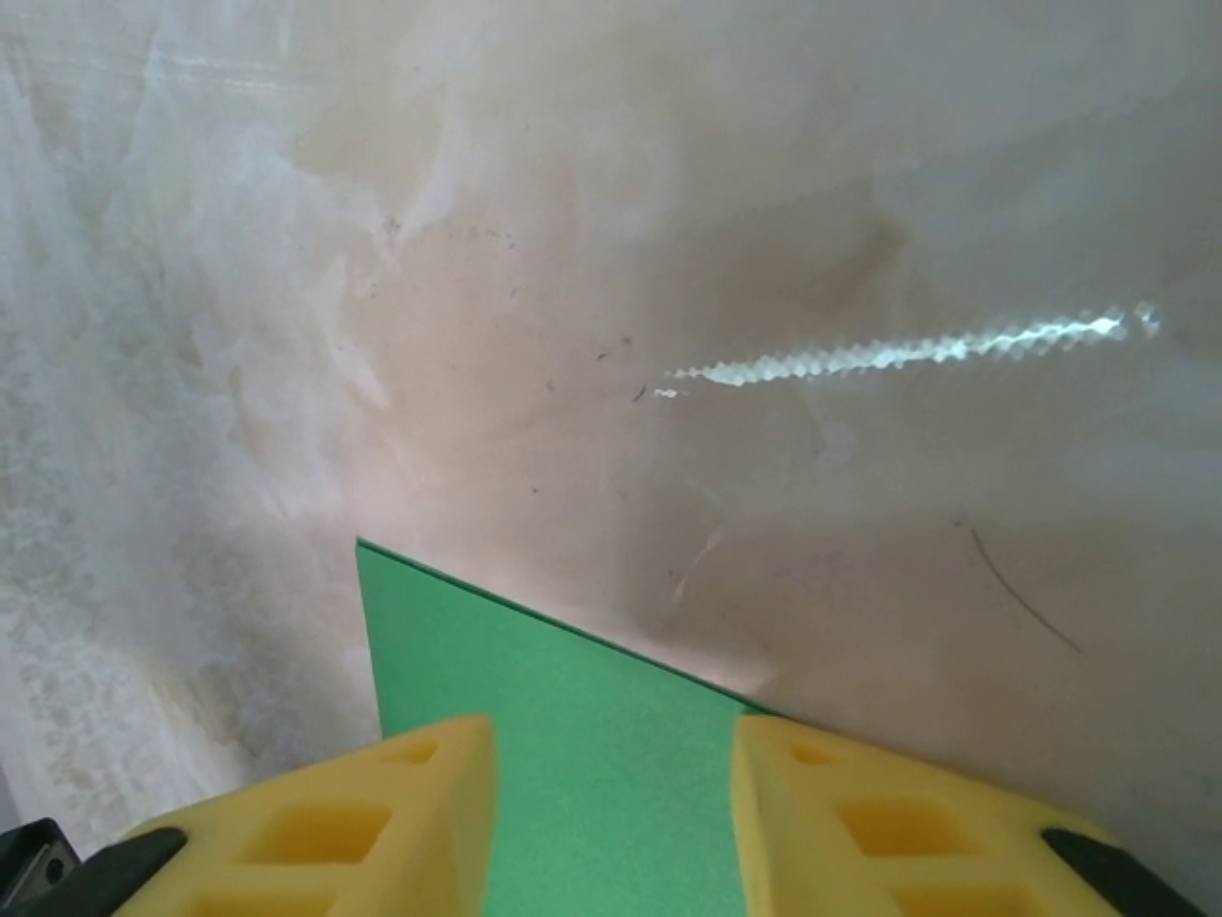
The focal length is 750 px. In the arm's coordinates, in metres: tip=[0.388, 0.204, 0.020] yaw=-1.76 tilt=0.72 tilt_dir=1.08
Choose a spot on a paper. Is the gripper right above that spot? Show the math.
Paper: at (573, 736)
Where the gripper would land: (653, 723)
Offset right in the image ≈ -0.015 m
Offset up in the image ≈ -0.008 m
Image right, in the arm's axes = (cos(yaw), sin(yaw)) = (cos(-1.76), sin(-1.76)) = (-0.188, -0.982)
Image up, in the arm's axes = (-sin(yaw), cos(yaw)) = (0.982, -0.188)
Move = offset right · image right + offset up · image up = -0.015 · (-0.188, -0.982) + (-0.008) · (0.982, -0.188) = (-0.005, 0.016) m
New position = tip + move = (0.388, 0.204) + (-0.005, 0.016) = (0.383, 0.220) m
Distance to move = √((-0.005)² + 0.016²) = 0.017 m
Lined up (within 0.02 m)? 0.017 < 0.02, so yes
